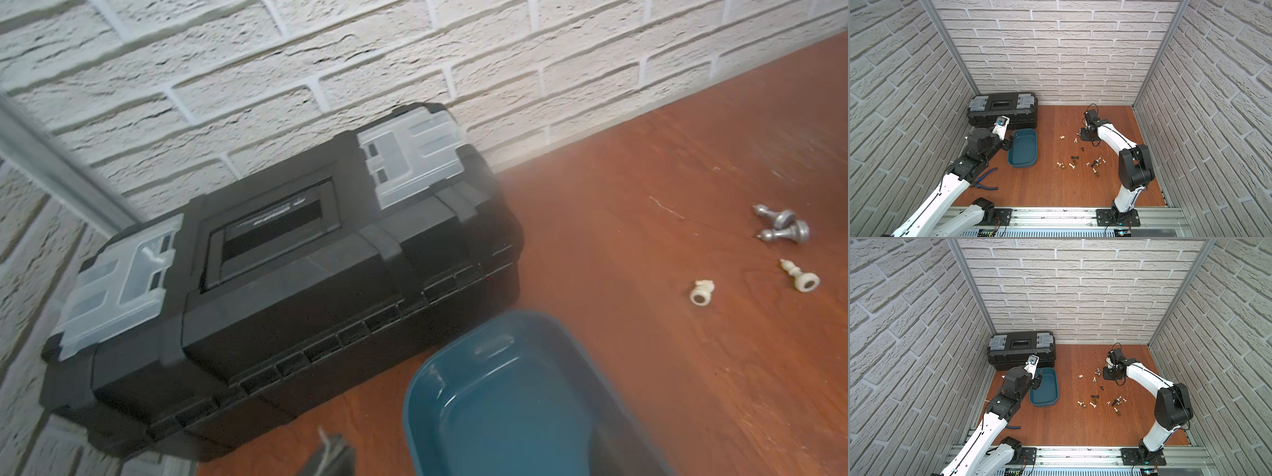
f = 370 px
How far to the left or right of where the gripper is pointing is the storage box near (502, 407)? Right 2.7 centimeters.
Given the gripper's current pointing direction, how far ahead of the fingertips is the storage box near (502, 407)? About 18.7 centimeters.
